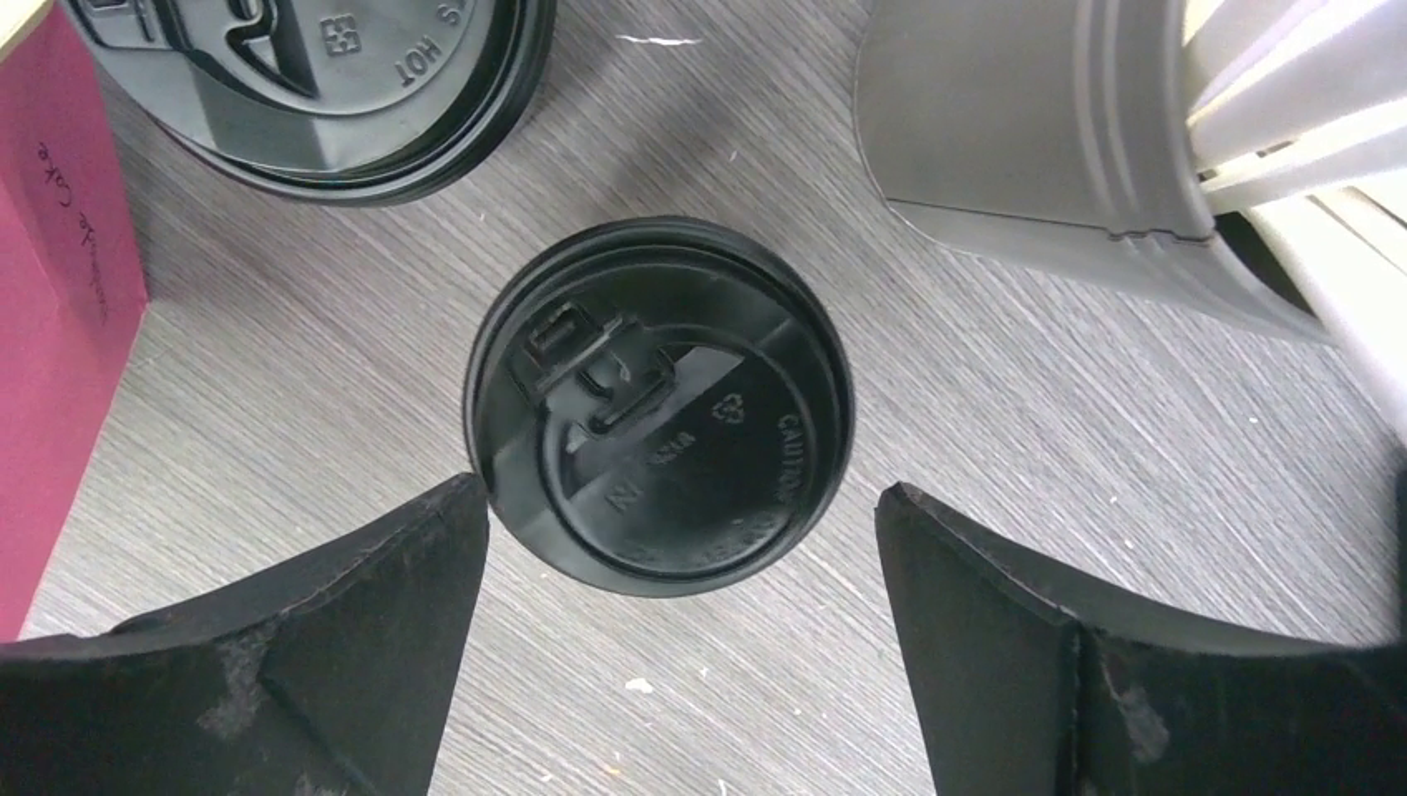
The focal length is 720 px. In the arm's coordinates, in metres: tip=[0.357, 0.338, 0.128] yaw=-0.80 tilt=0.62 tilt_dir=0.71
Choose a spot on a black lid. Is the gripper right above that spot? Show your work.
Black lid: pixel (661, 402)
Going straight down, the gripper lands at: (679, 481)
Error right in the image ≈ -0.004 m
Error up in the image ≈ 0.018 m
Image right, in the arm's axes = (cos(yaw), sin(yaw)) = (cos(-0.80), sin(-0.80)) = (0.697, -0.717)
Image up, in the arm's axes = (-sin(yaw), cos(yaw)) = (0.717, 0.697)
Move = error right × image right + error up × image up = -0.004 × (0.697, -0.717) + 0.018 × (0.717, 0.697) = (0.010, 0.015) m
Target = tip + move = (0.357, 0.338) + (0.010, 0.015) = (0.367, 0.353) m
Length of the move = √(0.010² + 0.015²) = 0.018 m
Lined up (within 0.02 m)? 0.018 < 0.02, so yes
